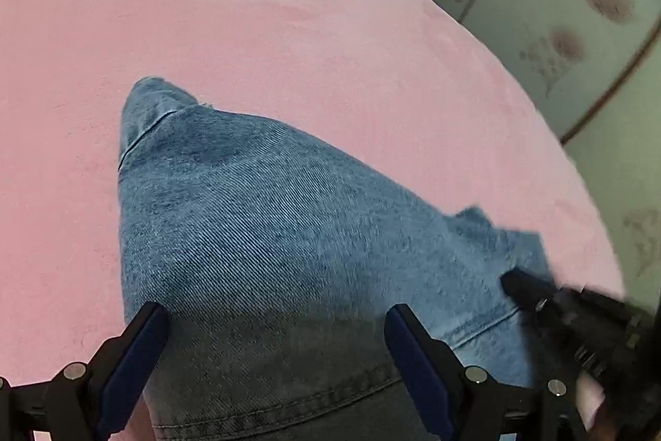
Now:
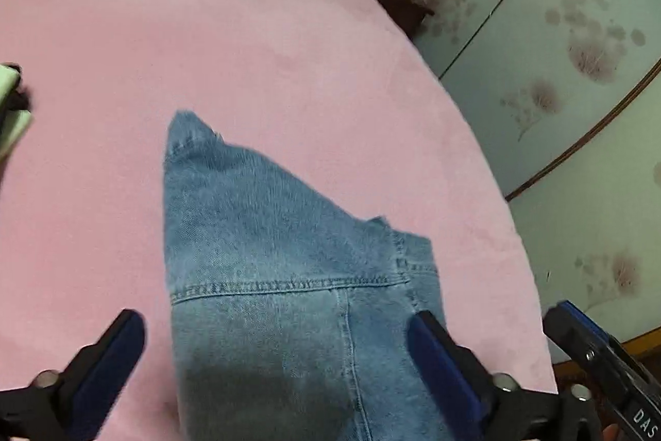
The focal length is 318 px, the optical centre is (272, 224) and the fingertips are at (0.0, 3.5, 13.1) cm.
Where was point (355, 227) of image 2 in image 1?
[447, 228]
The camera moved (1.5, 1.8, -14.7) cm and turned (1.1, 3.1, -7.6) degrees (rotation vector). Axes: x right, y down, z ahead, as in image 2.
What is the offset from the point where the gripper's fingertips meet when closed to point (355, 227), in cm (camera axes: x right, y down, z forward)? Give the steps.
Match in image 1: (447, 228)
Lens distortion: too large to triangulate
Estimated depth ~ 34.8 cm
Right of the camera ~ 9.3 cm
Down from the camera ~ 0.3 cm
From the fingertips = (right, down, depth) - fingertips = (9.3, 0.3, 34.8) - (0.0, 3.5, 13.1) = (9.3, -3.2, 21.7) cm
Is that point where the fingertips would close? no
